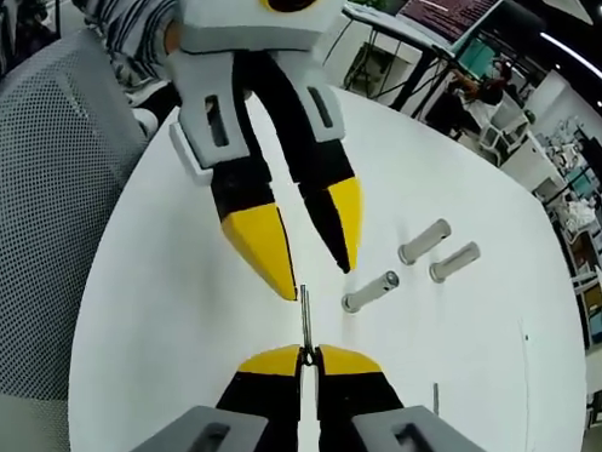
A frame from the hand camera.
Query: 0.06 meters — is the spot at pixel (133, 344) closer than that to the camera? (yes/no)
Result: no
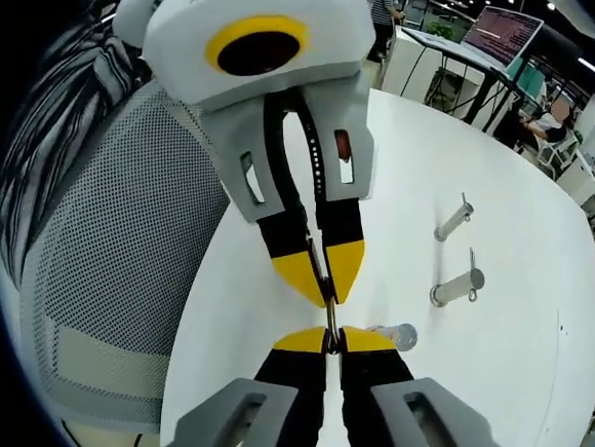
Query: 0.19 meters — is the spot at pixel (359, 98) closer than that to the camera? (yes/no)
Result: yes
